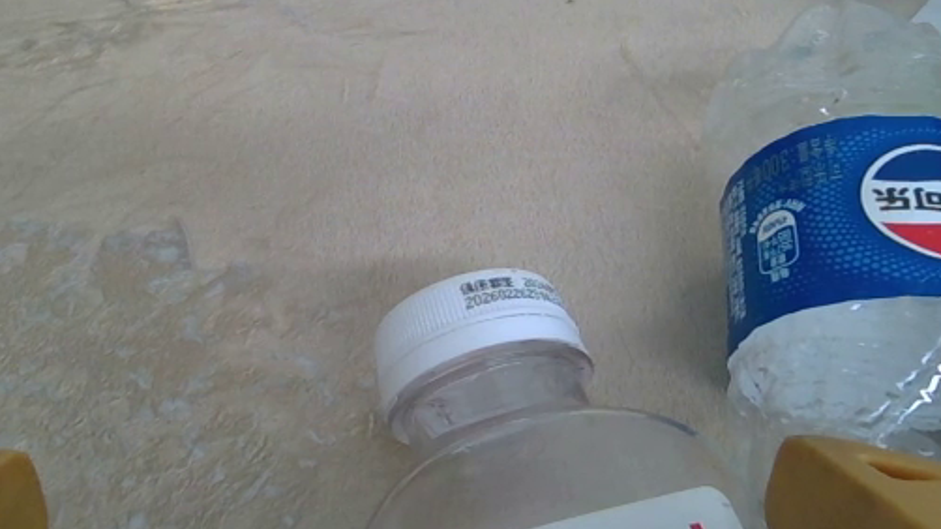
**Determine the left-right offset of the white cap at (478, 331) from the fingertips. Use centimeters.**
right: 1.4 cm

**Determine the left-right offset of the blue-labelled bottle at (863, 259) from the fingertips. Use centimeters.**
right: 8.0 cm

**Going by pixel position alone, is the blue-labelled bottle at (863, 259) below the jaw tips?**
no

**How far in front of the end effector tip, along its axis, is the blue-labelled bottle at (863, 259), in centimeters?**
3.9 cm

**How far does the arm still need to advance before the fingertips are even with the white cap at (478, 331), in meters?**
0.036 m

